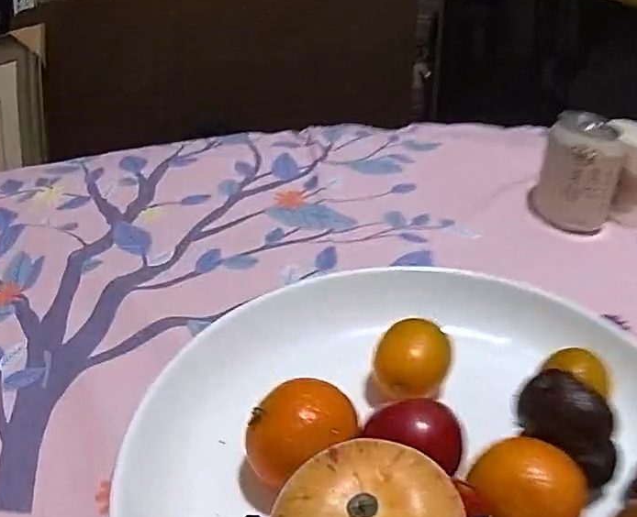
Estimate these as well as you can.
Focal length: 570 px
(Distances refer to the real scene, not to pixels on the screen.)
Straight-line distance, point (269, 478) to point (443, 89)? ~1154 mm
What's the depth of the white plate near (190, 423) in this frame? ~225 mm
